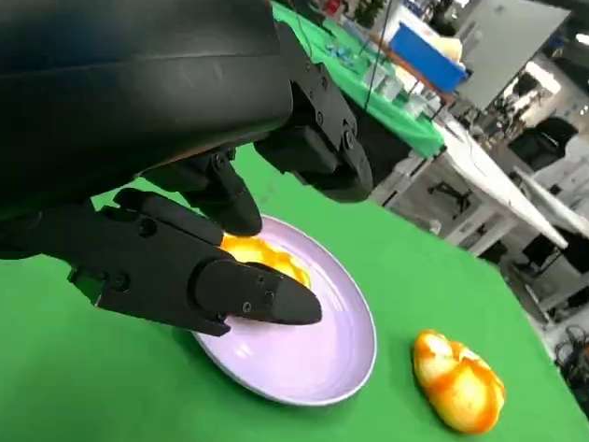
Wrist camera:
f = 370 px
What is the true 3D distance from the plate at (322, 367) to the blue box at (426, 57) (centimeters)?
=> 99.4 cm
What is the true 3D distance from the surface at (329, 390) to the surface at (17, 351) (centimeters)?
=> 21.1 cm
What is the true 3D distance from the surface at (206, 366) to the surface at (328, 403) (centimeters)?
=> 9.2 cm
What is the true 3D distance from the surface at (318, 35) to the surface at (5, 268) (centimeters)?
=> 104.0 cm
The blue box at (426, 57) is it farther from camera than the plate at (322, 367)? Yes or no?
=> Yes
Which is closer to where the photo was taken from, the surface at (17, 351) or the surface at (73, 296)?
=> The surface at (17, 351)
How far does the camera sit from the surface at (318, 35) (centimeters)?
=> 106.4 cm
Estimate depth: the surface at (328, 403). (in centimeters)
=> 26.8 cm
